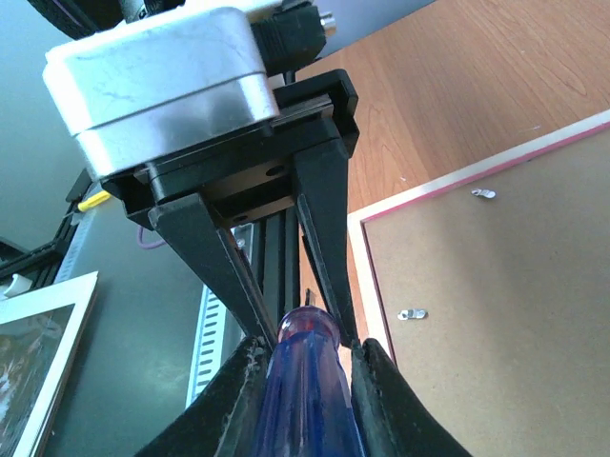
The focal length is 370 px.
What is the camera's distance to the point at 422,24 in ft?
1.866

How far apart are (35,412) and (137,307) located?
16.7 cm

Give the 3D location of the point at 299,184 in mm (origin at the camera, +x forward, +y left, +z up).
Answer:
(140, 2, 16)

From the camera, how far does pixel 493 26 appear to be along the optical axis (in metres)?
0.487

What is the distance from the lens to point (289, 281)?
0.415 metres

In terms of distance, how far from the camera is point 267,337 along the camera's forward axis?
0.456ft

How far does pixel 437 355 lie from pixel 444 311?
3.6 centimetres

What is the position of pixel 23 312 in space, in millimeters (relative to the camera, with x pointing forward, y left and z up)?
(616, 470, -144)

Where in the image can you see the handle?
(310, 400)

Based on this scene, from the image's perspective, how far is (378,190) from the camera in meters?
0.425

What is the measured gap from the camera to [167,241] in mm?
131

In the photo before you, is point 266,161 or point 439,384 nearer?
point 266,161

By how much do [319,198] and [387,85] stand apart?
17.62 inches

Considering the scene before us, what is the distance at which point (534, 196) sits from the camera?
323 mm

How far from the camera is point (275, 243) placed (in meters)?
0.457

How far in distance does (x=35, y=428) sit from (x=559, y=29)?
0.779 meters

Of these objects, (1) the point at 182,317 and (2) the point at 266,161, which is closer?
(2) the point at 266,161

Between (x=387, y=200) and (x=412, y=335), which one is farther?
(x=387, y=200)
